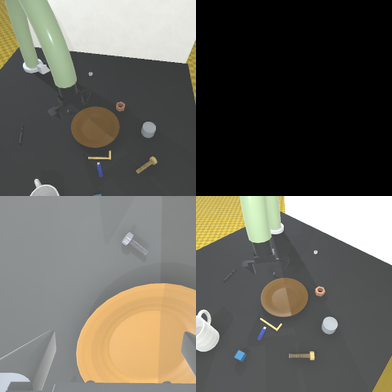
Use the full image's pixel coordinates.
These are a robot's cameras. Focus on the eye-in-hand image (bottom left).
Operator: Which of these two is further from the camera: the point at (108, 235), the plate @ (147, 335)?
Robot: the plate @ (147, 335)
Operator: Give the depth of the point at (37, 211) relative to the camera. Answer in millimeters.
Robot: 192 mm
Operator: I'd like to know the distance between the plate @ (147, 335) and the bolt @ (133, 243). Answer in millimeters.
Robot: 107 mm
